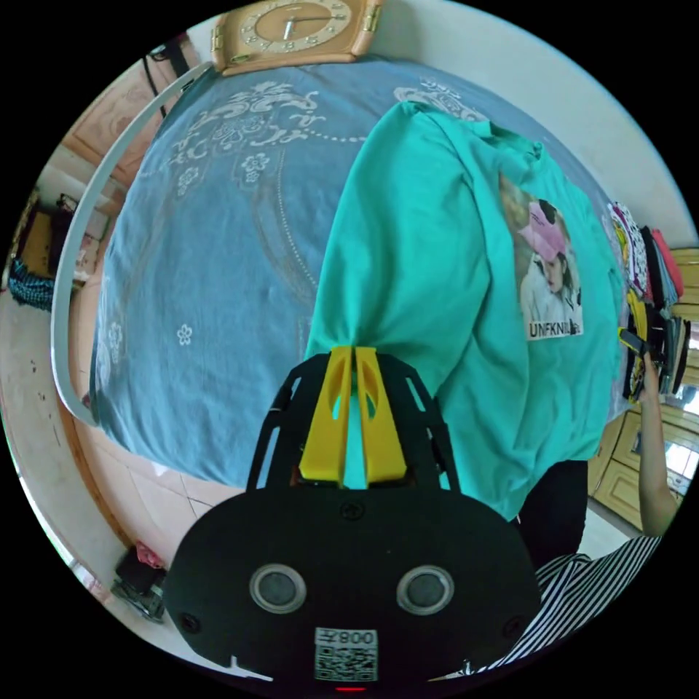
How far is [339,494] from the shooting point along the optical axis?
5.2cm

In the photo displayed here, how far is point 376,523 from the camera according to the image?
4.5cm

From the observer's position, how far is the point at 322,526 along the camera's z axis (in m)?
0.044

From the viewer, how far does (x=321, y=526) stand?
0.044m
